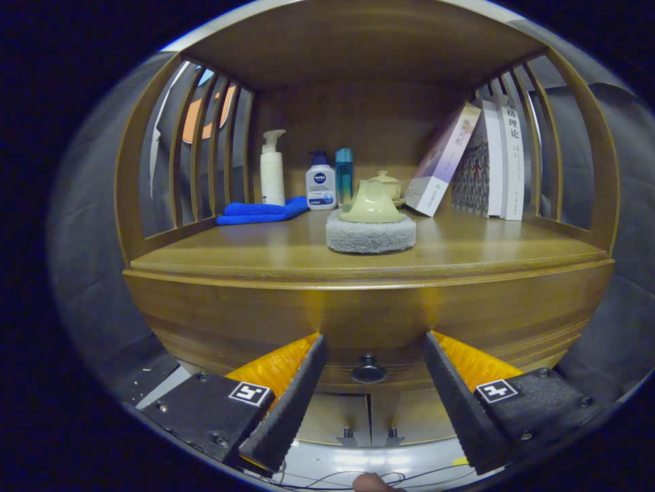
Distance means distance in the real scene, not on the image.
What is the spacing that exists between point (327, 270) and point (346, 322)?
40 millimetres

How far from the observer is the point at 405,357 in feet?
0.440

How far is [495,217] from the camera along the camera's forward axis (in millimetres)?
278

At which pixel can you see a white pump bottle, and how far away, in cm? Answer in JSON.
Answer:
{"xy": [272, 169], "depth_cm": 39.5}

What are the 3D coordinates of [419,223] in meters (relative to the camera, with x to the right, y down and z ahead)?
(0.113, -0.032, 0.255)

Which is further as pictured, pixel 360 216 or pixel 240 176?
pixel 240 176

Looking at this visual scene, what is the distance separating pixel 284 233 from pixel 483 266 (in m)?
0.205

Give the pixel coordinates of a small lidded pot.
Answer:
(387,183)

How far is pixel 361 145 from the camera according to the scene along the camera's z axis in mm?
420

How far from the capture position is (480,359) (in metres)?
0.079

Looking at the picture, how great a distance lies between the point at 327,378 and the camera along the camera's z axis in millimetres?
152

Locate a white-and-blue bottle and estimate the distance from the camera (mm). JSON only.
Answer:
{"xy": [321, 183], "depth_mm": 425}

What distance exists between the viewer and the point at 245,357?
0.521 ft

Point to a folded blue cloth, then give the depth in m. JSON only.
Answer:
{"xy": [263, 212], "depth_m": 0.350}

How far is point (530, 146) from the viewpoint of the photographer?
191 mm

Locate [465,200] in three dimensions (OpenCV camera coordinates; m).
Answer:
(0.258, -0.102, 0.350)

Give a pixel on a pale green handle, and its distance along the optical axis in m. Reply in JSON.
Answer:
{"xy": [370, 206], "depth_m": 0.156}

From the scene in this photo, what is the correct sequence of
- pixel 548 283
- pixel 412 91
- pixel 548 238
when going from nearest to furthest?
1. pixel 548 283
2. pixel 548 238
3. pixel 412 91

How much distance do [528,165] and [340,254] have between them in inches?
13.97

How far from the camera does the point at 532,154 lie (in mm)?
193

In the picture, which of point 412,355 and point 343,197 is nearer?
point 412,355

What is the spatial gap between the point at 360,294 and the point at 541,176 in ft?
1.115
